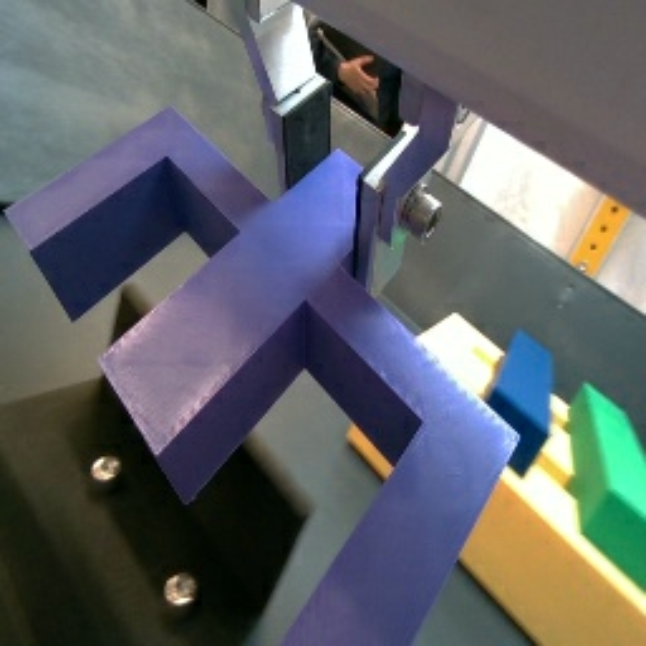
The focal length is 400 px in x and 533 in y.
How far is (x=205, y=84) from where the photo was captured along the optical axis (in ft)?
1.492

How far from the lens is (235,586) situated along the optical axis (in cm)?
15.9

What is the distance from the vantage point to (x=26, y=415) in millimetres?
167

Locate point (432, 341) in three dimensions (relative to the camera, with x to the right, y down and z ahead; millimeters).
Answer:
(100, 13, 338)

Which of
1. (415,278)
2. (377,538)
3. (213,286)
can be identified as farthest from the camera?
(415,278)

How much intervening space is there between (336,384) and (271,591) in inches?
2.79

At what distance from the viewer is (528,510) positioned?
219 mm

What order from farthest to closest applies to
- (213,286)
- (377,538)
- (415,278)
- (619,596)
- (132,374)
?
(415,278)
(619,596)
(213,286)
(132,374)
(377,538)

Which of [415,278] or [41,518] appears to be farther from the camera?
[415,278]

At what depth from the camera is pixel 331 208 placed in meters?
0.200

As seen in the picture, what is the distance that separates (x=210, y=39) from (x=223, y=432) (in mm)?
433

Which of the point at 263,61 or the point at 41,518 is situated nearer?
the point at 41,518

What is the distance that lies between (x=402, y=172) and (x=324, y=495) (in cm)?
14.4

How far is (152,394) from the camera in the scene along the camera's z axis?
152 mm

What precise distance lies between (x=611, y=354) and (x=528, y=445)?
0.308 metres

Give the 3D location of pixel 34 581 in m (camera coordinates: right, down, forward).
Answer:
(-0.091, 0.063, 0.126)

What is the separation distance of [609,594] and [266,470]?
19.0cm

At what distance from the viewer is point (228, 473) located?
0.520ft

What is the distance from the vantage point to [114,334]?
0.626 feet

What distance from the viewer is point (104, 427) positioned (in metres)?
0.181

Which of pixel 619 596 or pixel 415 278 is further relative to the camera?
pixel 415 278

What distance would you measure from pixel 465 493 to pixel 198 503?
109 mm

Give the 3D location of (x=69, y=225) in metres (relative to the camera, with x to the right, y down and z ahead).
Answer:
(-0.123, -0.036, 0.195)
